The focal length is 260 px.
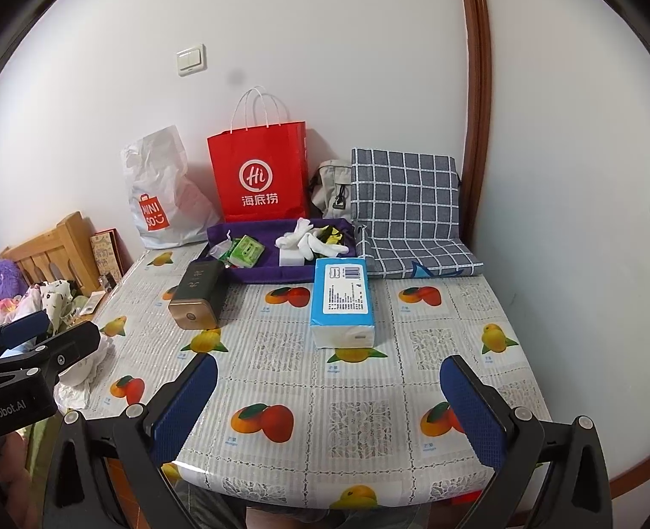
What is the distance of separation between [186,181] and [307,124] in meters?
0.354

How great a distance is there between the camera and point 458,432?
0.253m

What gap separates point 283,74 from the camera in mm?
564

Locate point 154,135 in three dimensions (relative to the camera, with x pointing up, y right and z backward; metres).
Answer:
(0.301, -0.388, -0.455)

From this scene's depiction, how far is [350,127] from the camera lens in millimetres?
653

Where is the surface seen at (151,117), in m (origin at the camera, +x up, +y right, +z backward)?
(0.466, -0.537, -0.588)

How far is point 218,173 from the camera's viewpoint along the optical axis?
0.606 metres

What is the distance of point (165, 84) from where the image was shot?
1.760ft

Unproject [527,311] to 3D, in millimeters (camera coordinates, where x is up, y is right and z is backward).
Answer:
(-103, 481, -482)

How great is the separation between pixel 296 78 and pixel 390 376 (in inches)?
28.14

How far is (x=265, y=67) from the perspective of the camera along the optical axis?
54.8 cm

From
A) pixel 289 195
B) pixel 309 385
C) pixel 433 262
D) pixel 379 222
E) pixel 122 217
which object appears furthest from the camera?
pixel 122 217

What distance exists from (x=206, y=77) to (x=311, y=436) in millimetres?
851

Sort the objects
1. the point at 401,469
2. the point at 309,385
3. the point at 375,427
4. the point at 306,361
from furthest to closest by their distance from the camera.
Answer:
the point at 306,361 → the point at 309,385 → the point at 375,427 → the point at 401,469

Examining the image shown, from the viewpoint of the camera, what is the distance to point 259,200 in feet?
2.118

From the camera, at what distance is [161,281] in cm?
53.5

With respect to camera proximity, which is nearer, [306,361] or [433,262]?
[306,361]

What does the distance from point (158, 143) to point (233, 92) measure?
257mm

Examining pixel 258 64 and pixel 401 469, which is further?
pixel 258 64

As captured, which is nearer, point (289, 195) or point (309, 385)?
point (309, 385)

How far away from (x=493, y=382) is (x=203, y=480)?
42.3 centimetres

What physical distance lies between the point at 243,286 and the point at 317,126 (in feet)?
1.532

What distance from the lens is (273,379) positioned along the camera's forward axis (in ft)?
1.109
